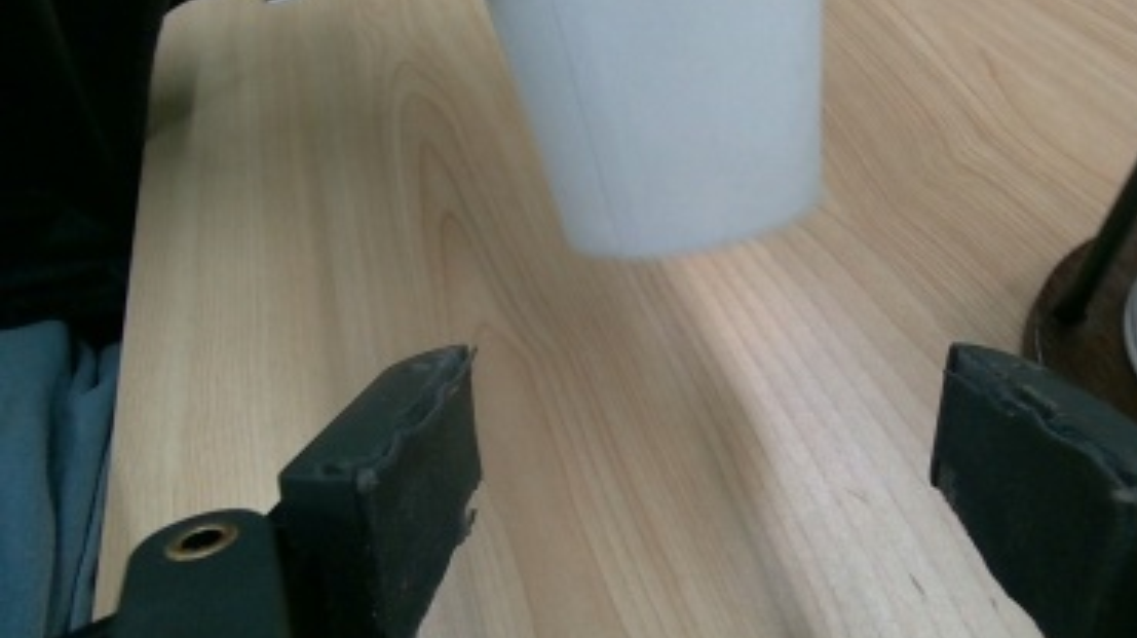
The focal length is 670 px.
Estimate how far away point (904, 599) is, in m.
0.16
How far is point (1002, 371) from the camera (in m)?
0.09
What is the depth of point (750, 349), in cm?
20.6
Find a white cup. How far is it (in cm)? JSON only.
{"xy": [670, 66], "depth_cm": 10.9}
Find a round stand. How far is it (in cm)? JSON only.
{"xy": [1076, 349], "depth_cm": 17.9}
